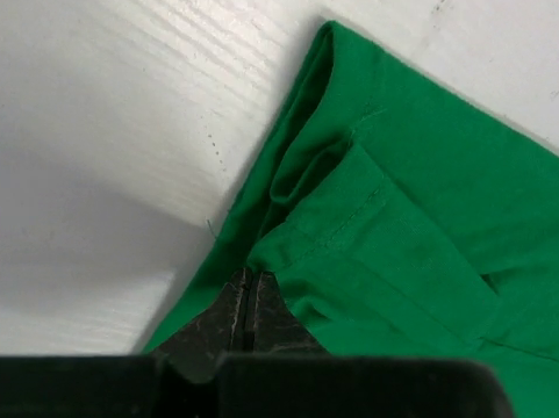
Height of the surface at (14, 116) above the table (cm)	0
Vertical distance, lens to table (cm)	13
